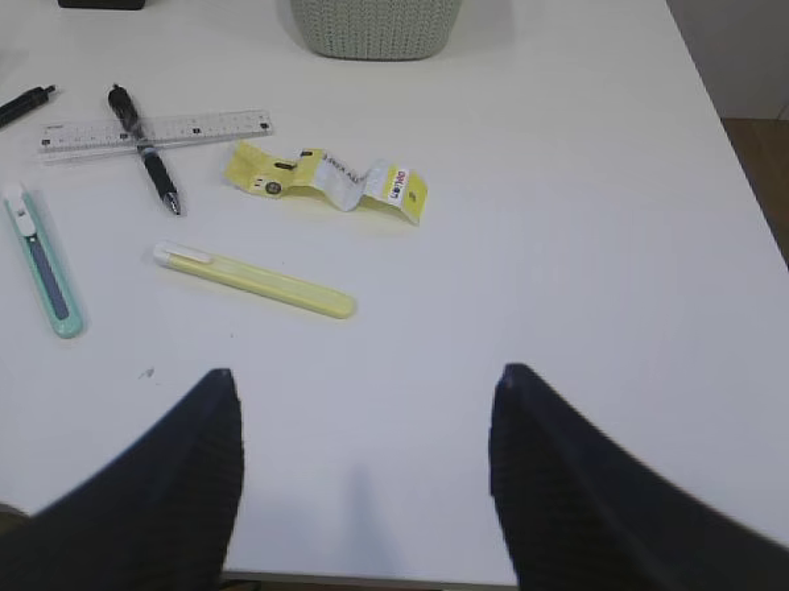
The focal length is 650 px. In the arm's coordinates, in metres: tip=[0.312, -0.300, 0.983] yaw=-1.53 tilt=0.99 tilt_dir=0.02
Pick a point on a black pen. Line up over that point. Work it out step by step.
Black pen: pixel (119, 96)
Going straight down, the gripper lands at: (344, 552)
Error right in the image ≈ -0.169 m
Error up in the image ≈ 0.317 m
Image right, in the arm's axes = (cos(yaw), sin(yaw)) = (cos(-1.53), sin(-1.53)) = (0.041, -0.999)
Image up, in the arm's axes = (-sin(yaw), cos(yaw)) = (0.999, 0.041)
Move = error right * image right + error up * image up = -0.169 * (0.041, -0.999) + 0.317 * (0.999, 0.041) = (0.310, 0.182) m
Goal = tip + move = (0.312, -0.300) + (0.310, 0.182) = (0.622, -0.118) m
Length of the move = sqrt(0.310^2 + 0.182^2) = 0.359 m
Lined up to begin with (within 0.02 m)? 0.359 >= 0.02, so no
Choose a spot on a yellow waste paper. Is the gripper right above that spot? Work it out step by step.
Yellow waste paper: pixel (256, 172)
Going straight down, the gripper lands at: (344, 552)
Error right in the image ≈ -0.062 m
Error up in the image ≈ 0.248 m
Image right, in the arm's axes = (cos(yaw), sin(yaw)) = (cos(-1.53), sin(-1.53)) = (0.041, -0.999)
Image up, in the arm's axes = (-sin(yaw), cos(yaw)) = (0.999, 0.041)
Move = error right * image right + error up * image up = -0.062 * (0.041, -0.999) + 0.248 * (0.999, 0.041) = (0.245, 0.072) m
Goal = tip + move = (0.312, -0.300) + (0.245, 0.072) = (0.557, -0.228) m
Length of the move = sqrt(0.245^2 + 0.072^2) = 0.255 m
Lined up (within 0.02 m)? 0.255 >= 0.02, so no
